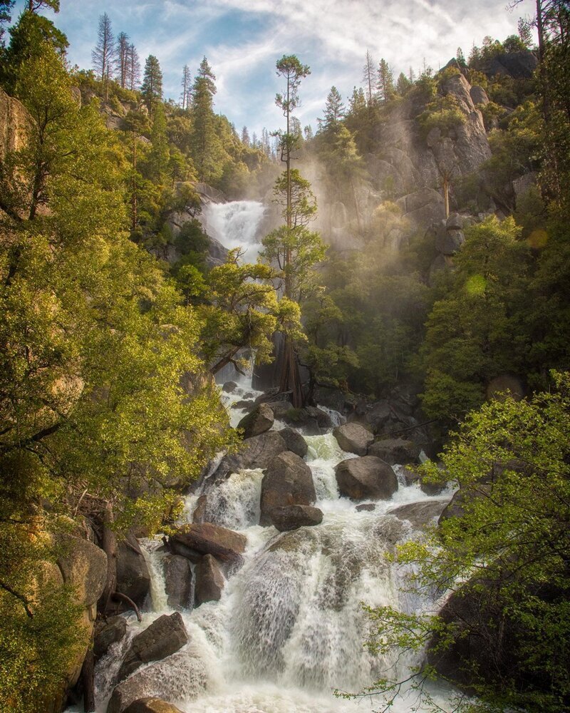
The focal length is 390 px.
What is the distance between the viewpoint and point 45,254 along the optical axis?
388 inches

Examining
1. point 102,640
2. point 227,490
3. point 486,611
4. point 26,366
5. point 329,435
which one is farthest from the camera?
point 329,435

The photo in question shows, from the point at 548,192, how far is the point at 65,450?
1190 inches

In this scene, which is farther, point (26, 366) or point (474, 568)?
point (474, 568)

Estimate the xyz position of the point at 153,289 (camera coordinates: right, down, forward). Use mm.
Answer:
(-7574, -3838, 22609)

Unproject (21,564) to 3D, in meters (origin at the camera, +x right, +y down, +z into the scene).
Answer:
(-5.48, 4.31, 8.14)

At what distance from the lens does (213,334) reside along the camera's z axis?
22.4 metres

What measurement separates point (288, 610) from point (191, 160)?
199 feet

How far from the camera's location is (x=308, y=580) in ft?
45.4

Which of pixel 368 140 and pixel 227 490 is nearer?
pixel 227 490

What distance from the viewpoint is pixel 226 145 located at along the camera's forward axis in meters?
73.9

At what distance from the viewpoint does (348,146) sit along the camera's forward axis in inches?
2000

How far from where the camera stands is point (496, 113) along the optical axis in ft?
172

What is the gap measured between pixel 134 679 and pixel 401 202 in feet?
155

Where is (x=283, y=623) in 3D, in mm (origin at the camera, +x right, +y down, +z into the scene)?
(-58, 8728, 12836)

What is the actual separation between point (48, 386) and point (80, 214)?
6.27 metres

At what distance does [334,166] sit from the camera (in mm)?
50375

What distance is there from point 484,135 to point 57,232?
54258mm

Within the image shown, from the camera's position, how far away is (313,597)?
13.4 metres

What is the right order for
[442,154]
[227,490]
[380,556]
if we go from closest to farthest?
[380,556], [227,490], [442,154]

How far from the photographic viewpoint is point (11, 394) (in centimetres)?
743

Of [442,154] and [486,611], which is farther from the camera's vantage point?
[442,154]

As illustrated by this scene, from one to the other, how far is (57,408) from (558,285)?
23.8 m
